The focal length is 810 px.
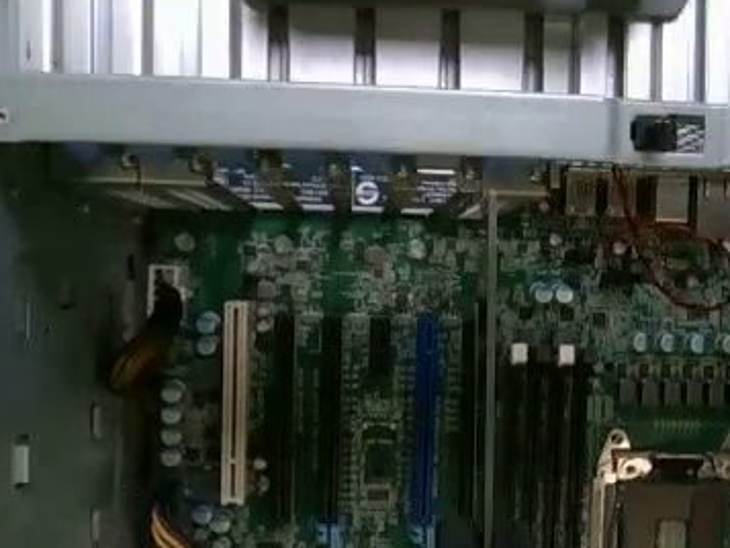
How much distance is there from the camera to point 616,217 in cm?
34.9

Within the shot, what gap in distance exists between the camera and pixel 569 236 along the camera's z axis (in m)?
0.354

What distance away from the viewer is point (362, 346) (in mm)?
353

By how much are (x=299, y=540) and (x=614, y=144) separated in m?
0.227

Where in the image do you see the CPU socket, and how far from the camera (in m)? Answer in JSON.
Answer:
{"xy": [663, 530], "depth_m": 0.352}

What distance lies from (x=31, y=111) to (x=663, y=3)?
0.966ft

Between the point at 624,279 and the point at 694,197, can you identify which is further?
the point at 624,279

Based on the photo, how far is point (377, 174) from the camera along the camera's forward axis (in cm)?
24.5

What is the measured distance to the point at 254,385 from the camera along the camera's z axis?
35.0 cm

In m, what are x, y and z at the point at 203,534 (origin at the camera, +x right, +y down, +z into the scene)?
(-0.069, 0.112, 0.345)

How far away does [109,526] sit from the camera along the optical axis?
314 mm

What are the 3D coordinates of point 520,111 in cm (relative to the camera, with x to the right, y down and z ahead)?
(4.0, -4.1, 20.4)

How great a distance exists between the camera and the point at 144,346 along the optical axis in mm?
285

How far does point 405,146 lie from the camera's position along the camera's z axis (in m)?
0.204

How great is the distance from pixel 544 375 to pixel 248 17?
0.210 m

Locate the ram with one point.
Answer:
(489, 405)

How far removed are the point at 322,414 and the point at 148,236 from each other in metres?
0.107

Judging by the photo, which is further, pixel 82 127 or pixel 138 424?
pixel 138 424

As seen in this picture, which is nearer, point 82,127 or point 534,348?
point 82,127
